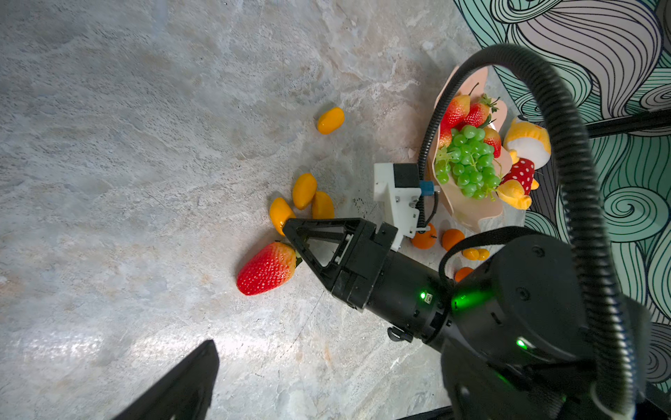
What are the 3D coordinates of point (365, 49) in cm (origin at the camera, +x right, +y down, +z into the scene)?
(4.7, -21.2, 32.2)

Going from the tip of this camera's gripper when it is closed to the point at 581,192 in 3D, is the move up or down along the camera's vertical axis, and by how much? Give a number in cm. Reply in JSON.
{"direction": "up", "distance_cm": 5.8}

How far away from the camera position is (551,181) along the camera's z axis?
0.733m

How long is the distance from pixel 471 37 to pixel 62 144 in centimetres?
65.7

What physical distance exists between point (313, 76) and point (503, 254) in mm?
254

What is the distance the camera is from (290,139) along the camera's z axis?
0.263 metres

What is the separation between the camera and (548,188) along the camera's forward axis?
2.410ft

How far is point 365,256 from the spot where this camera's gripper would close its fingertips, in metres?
0.105

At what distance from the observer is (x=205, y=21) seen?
212 millimetres

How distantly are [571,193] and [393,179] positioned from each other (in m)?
0.155

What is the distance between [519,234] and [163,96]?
282 mm

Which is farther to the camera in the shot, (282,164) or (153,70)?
(282,164)

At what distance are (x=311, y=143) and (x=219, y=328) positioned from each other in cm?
20.5

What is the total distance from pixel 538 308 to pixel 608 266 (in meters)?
0.051

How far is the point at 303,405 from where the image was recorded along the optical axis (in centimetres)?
28.0

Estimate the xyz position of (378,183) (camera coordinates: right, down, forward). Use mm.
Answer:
(48, -30, 238)

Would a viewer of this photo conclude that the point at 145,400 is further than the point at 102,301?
No

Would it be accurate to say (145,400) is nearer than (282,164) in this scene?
Yes

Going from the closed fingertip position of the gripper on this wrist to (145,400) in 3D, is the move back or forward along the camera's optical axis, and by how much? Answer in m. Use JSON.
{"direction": "back", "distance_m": 0.030}

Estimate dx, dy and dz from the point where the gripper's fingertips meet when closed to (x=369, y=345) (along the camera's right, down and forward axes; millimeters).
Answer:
(58, 125, 248)

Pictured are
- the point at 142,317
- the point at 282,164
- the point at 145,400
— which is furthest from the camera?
the point at 282,164

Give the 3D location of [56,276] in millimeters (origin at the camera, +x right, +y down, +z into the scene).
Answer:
(-191, 39, 163)

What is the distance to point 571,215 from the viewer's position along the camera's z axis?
7.9 cm

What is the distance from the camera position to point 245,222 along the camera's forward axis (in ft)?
0.775

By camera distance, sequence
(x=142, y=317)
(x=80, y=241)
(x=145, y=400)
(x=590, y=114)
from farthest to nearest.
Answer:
(x=590, y=114)
(x=142, y=317)
(x=80, y=241)
(x=145, y=400)

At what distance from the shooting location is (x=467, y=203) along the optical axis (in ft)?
1.423

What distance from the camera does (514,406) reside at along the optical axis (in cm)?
6.1
